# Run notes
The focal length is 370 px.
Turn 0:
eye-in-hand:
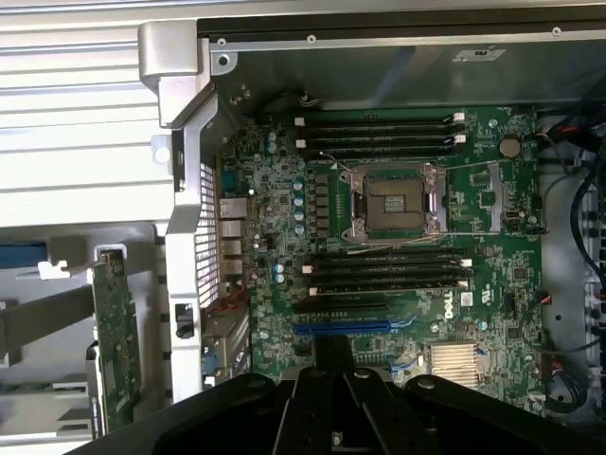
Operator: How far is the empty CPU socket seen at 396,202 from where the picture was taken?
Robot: ~35.4 centimetres.
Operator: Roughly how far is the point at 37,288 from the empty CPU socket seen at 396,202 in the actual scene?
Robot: ~36.8 centimetres.
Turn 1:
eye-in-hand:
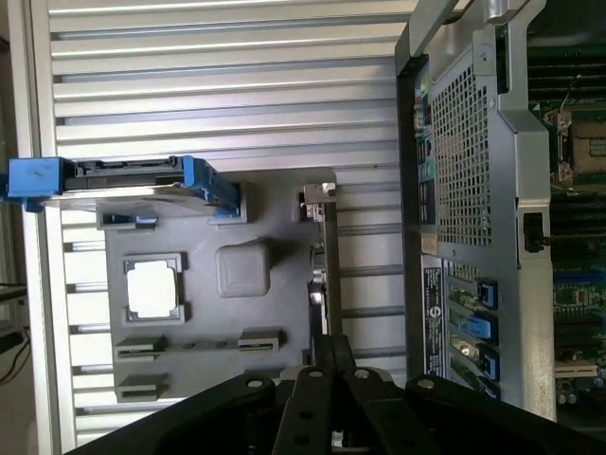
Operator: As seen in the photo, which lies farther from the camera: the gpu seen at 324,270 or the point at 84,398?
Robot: The point at 84,398.
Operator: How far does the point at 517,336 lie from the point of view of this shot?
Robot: ~18.6 centimetres.
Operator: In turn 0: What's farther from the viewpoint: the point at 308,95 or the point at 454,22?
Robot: The point at 308,95.
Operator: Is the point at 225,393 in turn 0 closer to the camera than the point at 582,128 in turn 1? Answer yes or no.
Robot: Yes.
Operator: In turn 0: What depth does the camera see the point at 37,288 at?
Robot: ~37.3 centimetres.
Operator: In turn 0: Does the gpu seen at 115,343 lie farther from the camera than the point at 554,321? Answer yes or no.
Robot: No.
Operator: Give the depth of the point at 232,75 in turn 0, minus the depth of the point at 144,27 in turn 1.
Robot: -14.0 centimetres.
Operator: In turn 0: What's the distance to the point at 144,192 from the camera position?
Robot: ~37.9 centimetres.
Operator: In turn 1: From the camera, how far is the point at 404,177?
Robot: ~33.6 centimetres.
